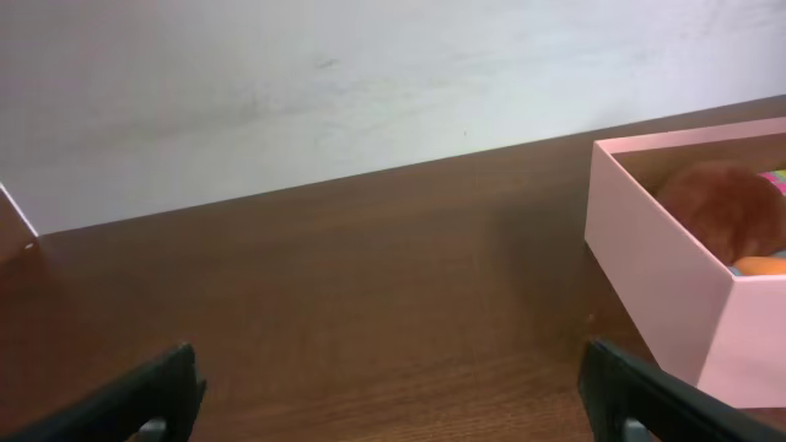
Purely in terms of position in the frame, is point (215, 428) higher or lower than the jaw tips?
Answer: lower
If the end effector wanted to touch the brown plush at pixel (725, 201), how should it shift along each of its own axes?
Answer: right 24.3 centimeters; down 4.2 centimeters; forward 19.6 centimeters
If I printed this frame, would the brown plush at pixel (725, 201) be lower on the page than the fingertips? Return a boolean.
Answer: false
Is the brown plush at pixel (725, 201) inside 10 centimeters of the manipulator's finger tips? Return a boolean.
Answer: false
